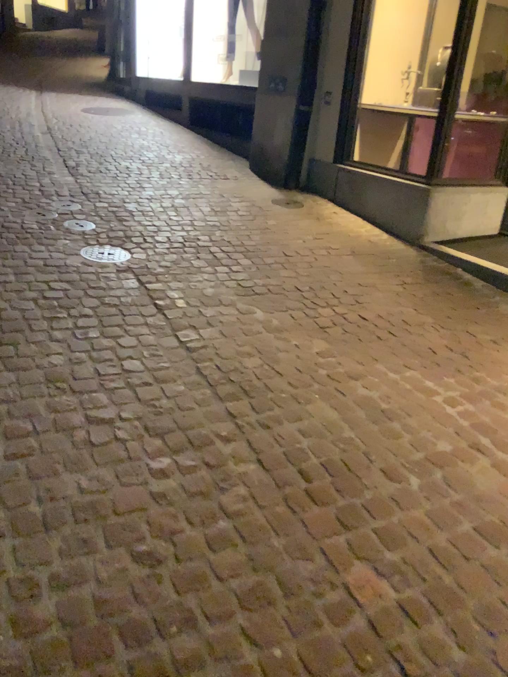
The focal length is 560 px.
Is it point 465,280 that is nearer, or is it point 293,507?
point 293,507

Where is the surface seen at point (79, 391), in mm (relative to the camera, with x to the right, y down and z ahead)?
(-674, 234, 2166)

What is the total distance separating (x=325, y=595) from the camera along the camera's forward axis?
153 centimetres

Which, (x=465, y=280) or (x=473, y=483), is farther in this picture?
(x=465, y=280)

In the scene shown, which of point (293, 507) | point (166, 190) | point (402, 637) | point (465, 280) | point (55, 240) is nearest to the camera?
point (402, 637)

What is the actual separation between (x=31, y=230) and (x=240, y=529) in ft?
8.70

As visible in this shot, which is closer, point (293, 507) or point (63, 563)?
point (63, 563)

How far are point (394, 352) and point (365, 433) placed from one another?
2.46 feet

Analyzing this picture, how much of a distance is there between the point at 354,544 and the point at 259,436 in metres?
0.55

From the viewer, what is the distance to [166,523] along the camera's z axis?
167 cm

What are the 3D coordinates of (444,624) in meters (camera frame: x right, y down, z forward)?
(0.51, 0.78, 1.49)

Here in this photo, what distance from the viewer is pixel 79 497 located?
1.71m

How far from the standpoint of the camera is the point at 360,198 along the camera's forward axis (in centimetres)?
485

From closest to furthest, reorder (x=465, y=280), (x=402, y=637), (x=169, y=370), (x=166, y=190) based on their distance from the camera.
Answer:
1. (x=402, y=637)
2. (x=169, y=370)
3. (x=465, y=280)
4. (x=166, y=190)

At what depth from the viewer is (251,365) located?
8.28 feet

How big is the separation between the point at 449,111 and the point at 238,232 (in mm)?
1784

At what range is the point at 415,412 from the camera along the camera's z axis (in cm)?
235

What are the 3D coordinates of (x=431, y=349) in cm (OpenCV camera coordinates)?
(92, 9, 289)

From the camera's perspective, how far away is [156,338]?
2.62m

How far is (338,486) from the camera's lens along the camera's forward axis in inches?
75.0

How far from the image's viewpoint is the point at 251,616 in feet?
4.75

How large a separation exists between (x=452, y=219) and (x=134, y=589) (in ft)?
12.4

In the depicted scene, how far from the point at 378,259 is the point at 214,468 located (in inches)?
100
